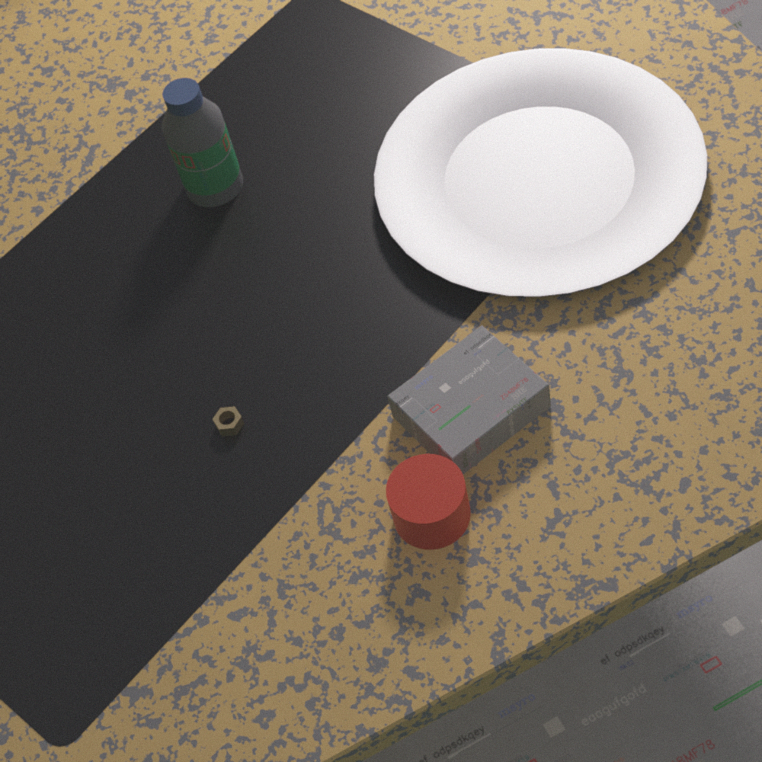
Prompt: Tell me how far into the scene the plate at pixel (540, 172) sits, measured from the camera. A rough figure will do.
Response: ~117 cm

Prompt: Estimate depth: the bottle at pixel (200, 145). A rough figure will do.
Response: ~115 cm

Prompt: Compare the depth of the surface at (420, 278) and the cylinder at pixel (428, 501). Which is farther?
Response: the surface at (420, 278)

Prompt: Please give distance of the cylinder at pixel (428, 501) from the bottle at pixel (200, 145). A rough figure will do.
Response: ~37 cm

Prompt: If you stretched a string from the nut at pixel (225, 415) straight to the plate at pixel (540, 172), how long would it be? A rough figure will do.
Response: ~33 cm

